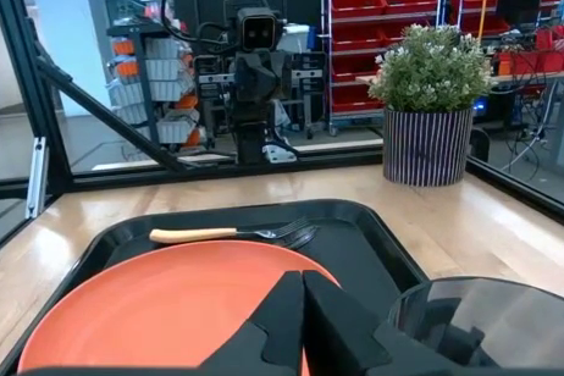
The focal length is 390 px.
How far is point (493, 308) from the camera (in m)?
0.18
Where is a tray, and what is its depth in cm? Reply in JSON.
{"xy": [354, 245], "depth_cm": 46.4}
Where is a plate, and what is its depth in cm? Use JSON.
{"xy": [151, 315], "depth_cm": 35.2}
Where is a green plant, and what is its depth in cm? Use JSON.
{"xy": [433, 73], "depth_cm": 55.1}
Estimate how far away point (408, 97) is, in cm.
57.4
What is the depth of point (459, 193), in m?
0.58
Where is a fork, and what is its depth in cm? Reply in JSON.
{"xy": [162, 236], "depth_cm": 49.9}
